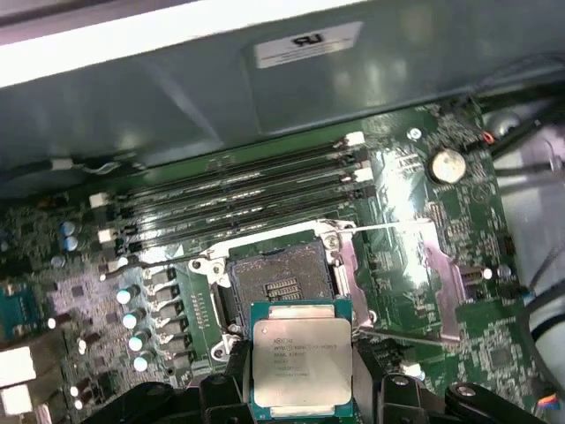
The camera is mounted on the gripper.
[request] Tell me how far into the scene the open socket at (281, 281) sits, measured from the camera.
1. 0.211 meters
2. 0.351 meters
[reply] 1. 0.211 meters
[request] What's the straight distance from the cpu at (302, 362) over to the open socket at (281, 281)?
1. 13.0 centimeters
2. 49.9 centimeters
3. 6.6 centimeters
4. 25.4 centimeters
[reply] 3. 6.6 centimeters
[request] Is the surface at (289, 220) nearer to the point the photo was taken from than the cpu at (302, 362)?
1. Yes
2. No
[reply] 2. No
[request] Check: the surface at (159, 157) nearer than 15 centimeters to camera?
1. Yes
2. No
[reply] 2. No
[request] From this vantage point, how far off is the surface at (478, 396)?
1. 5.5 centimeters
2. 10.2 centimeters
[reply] 2. 10.2 centimeters
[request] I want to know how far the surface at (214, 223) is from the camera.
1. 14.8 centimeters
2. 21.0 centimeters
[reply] 2. 21.0 centimeters
